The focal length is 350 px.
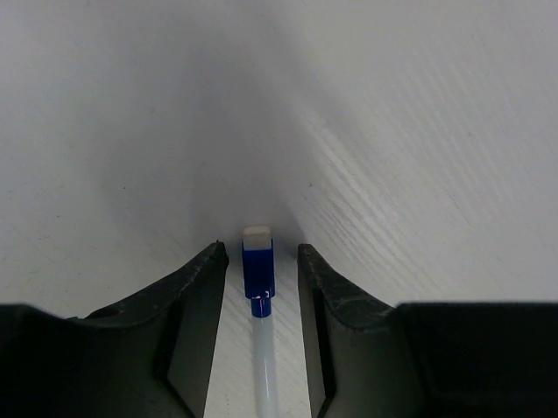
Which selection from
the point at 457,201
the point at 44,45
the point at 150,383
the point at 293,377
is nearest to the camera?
the point at 150,383

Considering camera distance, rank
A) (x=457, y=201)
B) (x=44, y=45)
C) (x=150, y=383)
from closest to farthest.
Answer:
(x=150, y=383)
(x=44, y=45)
(x=457, y=201)

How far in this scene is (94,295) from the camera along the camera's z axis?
0.154 metres

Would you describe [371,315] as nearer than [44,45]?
Yes

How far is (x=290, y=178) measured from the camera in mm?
143

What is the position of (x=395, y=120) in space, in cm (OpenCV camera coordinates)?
(4.7, -3.6, 13.9)

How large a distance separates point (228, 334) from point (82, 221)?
8.3 centimetres

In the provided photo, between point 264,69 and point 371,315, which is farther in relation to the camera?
point 264,69

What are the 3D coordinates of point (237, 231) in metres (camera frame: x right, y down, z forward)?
(-0.018, 0.010, 0.148)

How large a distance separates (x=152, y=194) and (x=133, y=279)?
41mm

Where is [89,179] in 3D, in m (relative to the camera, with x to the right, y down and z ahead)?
(-0.078, -0.012, 0.140)

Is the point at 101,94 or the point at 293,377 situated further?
the point at 293,377

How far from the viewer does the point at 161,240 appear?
14.8 centimetres

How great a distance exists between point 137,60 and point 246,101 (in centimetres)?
4.4

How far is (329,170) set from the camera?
0.470ft

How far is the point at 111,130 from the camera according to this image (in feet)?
0.442

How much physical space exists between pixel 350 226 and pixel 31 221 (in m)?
0.137

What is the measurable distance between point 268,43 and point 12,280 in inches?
5.95

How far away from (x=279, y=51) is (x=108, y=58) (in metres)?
0.064

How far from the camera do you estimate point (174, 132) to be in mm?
136

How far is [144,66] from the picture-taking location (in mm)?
129

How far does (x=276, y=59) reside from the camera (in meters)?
0.130

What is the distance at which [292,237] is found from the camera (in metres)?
0.150
